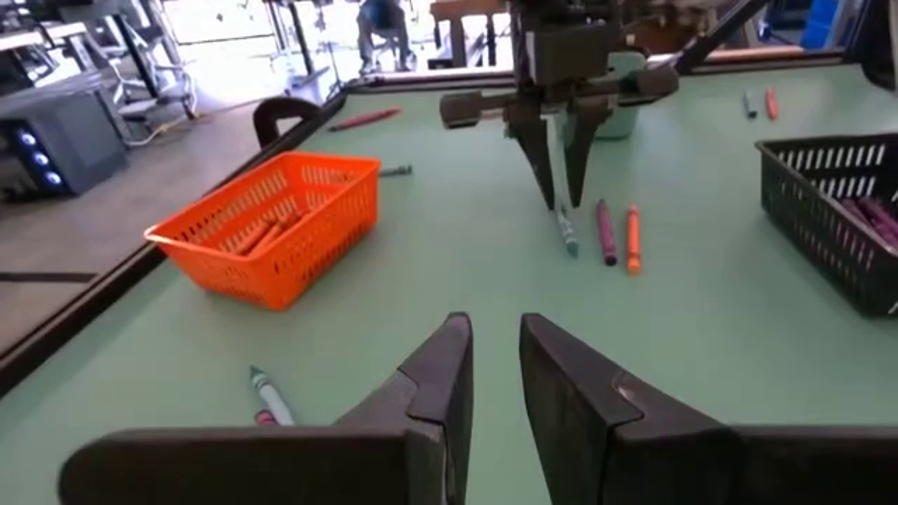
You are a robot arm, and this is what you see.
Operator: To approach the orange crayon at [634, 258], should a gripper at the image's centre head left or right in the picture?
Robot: Right
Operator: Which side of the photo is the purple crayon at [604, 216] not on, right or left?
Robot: Left
